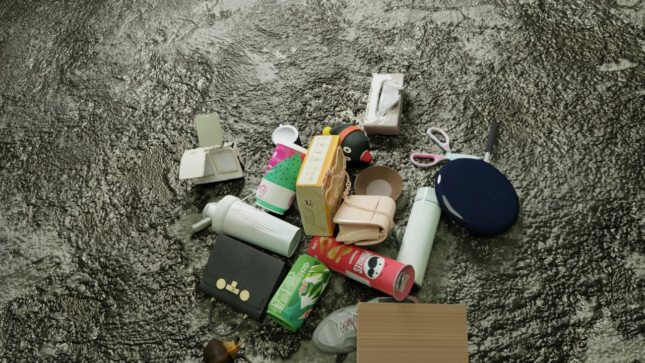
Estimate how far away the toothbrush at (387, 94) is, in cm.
128.8
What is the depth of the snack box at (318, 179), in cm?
105.0
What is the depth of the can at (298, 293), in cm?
97.8
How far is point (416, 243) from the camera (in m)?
0.98
